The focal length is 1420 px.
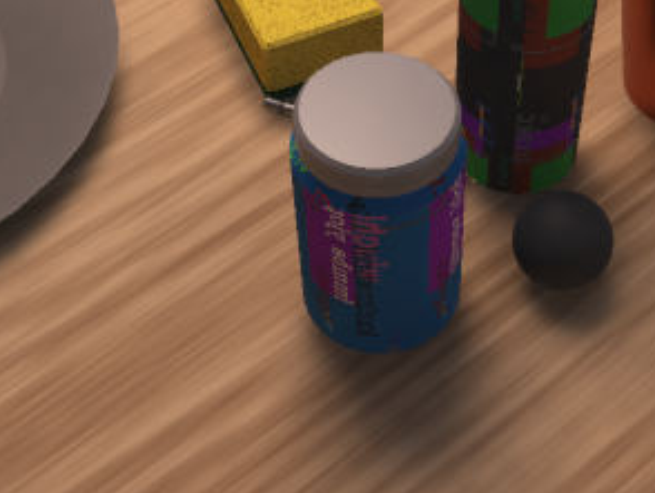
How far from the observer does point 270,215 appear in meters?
0.60

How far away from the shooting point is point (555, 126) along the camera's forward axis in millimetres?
563

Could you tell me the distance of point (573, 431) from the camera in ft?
1.74

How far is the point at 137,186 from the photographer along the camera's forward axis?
24.06 inches

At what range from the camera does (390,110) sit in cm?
48.1

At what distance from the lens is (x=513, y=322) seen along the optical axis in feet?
1.84

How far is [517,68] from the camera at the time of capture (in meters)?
0.53
